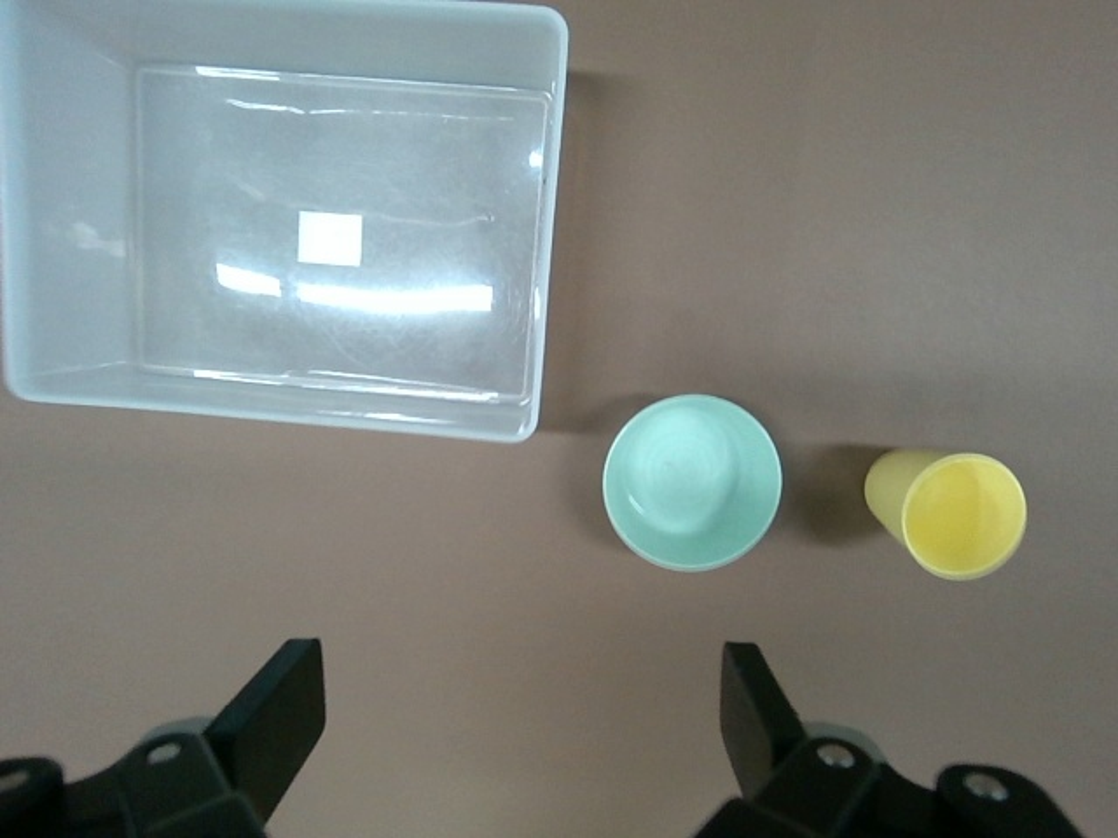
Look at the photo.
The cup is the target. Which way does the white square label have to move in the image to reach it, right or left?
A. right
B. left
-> A
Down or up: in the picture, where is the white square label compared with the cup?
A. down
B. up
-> B
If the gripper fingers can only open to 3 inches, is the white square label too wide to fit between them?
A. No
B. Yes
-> A
